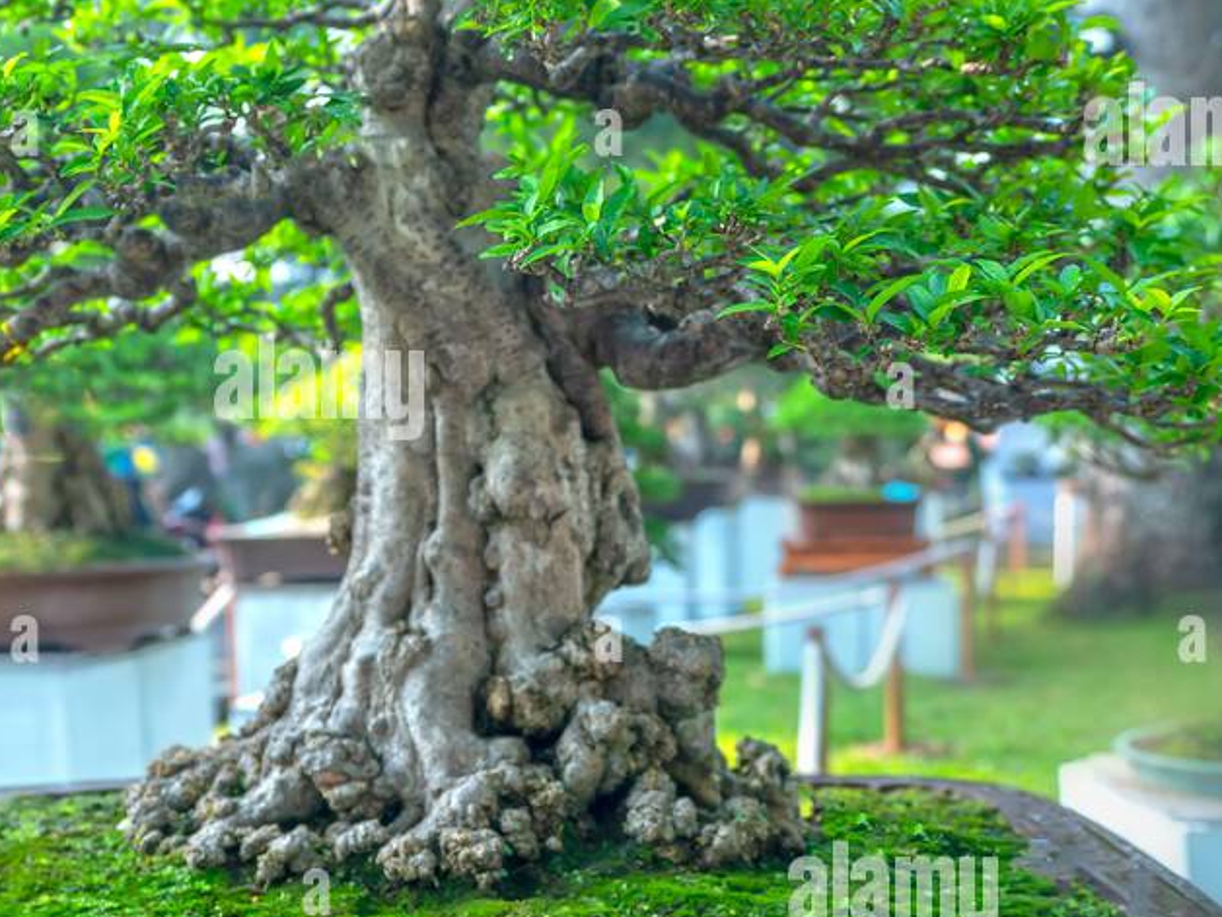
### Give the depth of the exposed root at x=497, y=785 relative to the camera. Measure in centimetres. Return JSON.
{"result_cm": 118.3}

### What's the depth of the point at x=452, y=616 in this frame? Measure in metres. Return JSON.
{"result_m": 1.270}

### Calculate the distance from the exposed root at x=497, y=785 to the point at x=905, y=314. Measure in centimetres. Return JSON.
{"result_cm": 31.8}

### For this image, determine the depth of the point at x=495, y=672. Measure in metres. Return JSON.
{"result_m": 1.267}

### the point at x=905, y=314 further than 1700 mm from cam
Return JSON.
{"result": false}

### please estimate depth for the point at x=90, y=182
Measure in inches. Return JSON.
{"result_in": 43.7}

